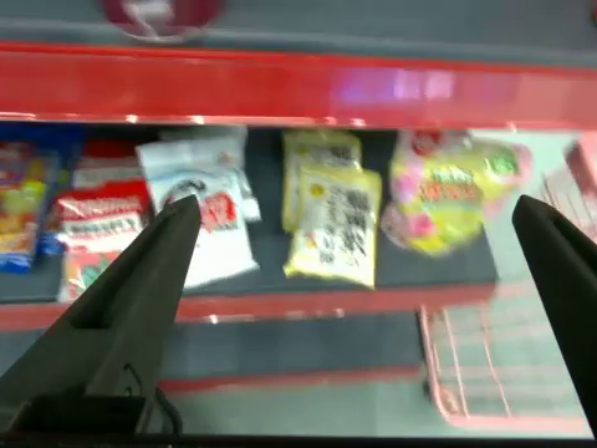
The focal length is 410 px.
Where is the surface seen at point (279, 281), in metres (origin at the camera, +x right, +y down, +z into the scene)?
(-0.027, 0.085, 0.599)

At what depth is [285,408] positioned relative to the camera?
3.167 ft

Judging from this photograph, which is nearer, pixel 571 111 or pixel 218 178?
pixel 571 111

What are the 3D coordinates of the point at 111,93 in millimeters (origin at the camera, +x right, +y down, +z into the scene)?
(-100, -70, 226)

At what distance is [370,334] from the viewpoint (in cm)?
96.0

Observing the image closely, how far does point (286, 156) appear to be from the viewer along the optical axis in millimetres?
689

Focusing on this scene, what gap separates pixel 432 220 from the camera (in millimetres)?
583

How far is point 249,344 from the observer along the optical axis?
3.080 feet

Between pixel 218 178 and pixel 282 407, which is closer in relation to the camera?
pixel 218 178

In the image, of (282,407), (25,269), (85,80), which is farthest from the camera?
(282,407)

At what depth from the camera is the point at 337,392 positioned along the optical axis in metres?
0.985

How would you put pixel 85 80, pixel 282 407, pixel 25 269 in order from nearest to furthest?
1. pixel 85 80
2. pixel 25 269
3. pixel 282 407

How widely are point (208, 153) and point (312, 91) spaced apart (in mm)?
419

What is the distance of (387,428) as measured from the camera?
957 mm

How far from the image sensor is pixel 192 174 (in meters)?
0.613

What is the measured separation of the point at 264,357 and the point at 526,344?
0.677m

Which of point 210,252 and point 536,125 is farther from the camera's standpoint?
point 210,252

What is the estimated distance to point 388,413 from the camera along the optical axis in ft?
3.180

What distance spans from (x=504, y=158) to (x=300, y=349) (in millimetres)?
625

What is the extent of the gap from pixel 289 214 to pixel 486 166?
0.294 m

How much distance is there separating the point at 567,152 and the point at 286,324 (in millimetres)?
675

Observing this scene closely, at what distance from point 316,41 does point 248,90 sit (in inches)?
1.85

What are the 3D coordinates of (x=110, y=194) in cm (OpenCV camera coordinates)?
(-26.8, -4.1, 60.1)
